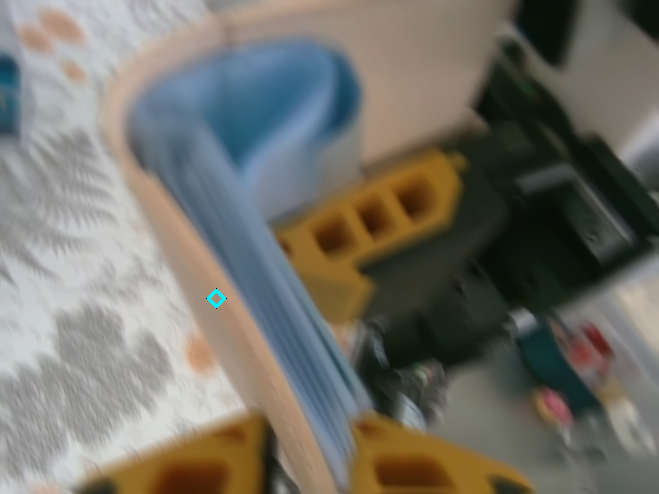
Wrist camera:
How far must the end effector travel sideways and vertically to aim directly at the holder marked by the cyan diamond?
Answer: 0.5 inches to the left and 1.5 inches up, then it's aligned.
